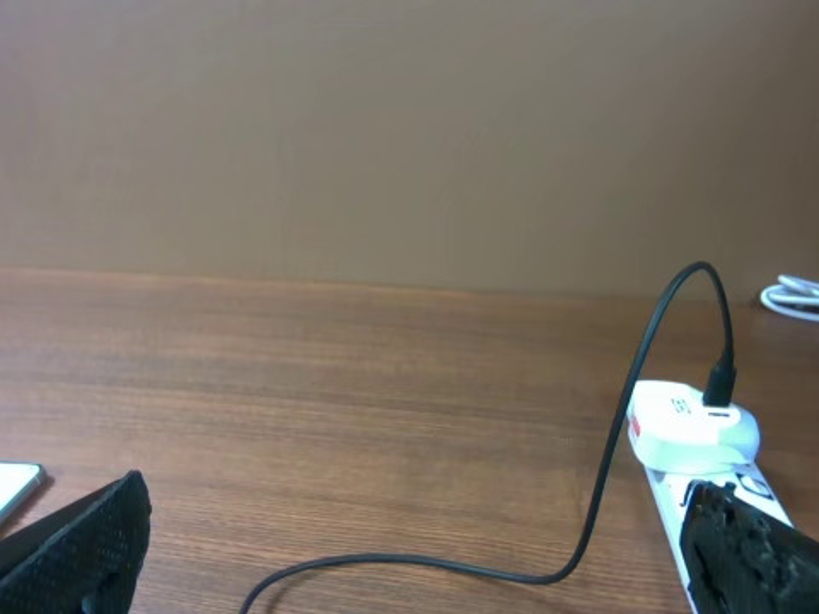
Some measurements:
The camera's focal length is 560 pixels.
If the goal is to get the charger @ (693, 434) farther from the photo's vertical midline, should I tap its left or right side? -> Left.
Is the charger @ (693, 434) most distant from the right or left edge of the photo? -> Left.
